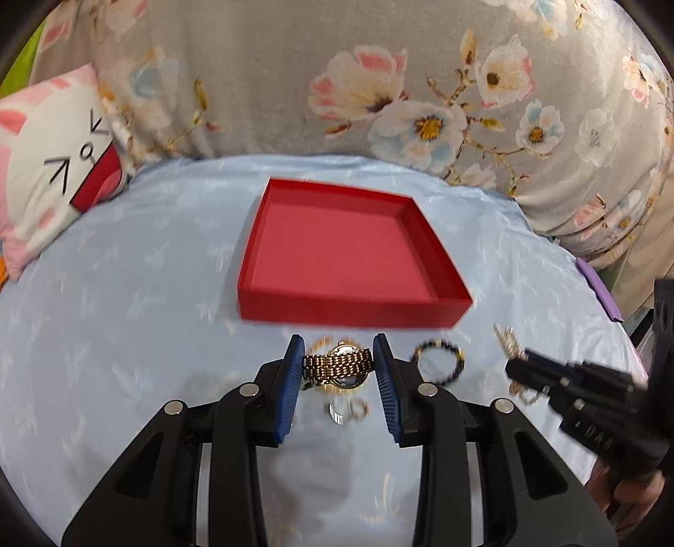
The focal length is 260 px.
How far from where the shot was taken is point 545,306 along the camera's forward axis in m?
0.36

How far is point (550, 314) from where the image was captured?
1.140 feet

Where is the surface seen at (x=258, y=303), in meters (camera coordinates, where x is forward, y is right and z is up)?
(0.222, -0.070, -0.027)

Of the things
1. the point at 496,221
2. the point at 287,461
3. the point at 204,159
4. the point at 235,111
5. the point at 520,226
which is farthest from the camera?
the point at 520,226

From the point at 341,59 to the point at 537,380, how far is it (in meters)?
0.53

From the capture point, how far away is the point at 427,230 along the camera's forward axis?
1.187 ft

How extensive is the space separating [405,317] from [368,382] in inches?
2.95

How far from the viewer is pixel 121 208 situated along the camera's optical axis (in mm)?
323

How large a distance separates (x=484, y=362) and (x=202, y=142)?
62.9cm

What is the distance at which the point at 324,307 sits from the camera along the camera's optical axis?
9.06 inches

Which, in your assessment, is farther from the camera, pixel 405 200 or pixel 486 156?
pixel 486 156

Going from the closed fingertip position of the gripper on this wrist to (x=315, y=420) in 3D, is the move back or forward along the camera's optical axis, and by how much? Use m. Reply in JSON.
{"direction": "forward", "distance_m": 0.053}

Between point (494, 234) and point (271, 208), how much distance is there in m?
0.44

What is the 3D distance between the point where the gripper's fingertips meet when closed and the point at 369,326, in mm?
132

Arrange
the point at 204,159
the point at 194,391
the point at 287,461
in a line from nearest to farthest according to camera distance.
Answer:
the point at 287,461 < the point at 194,391 < the point at 204,159

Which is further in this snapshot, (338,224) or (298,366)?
(338,224)

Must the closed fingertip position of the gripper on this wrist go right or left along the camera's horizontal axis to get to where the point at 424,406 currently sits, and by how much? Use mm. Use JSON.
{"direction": "right", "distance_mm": 28}

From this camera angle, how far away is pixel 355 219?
1.381 feet

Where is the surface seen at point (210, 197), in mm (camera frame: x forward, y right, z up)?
(381, -210, 125)

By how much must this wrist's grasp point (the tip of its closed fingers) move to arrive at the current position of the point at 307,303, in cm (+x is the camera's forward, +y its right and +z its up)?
(9.4, -2.6, 0.8)

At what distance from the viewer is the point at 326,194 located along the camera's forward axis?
40.0 cm

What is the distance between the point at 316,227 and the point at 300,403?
0.26 m

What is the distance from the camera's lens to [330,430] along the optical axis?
179mm

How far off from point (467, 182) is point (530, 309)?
0.40m

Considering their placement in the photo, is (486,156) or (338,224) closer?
(338,224)

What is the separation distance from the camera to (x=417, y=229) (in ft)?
1.28

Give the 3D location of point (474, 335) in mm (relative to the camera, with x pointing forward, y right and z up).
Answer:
(284, 172, -79)
